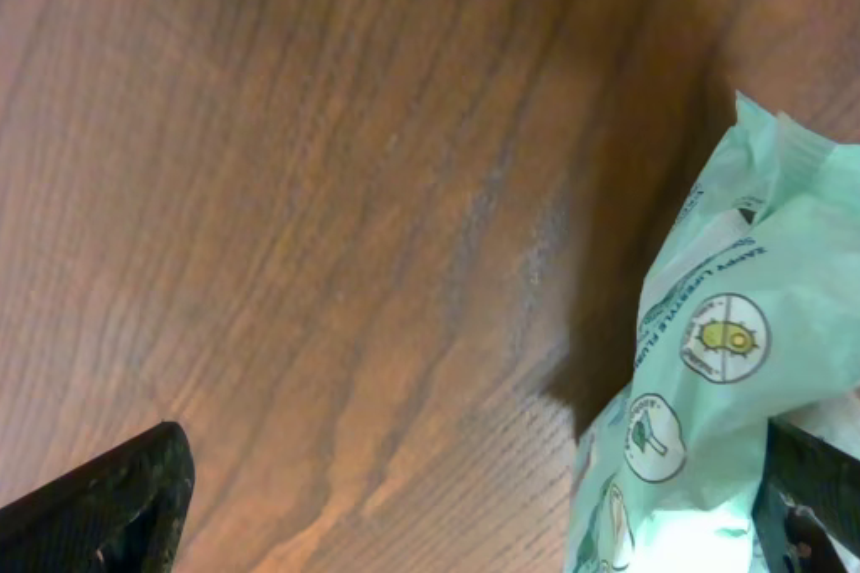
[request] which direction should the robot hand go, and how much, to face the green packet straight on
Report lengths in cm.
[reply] right 5.8 and up 3.4
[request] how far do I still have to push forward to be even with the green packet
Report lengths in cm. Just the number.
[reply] 0.7
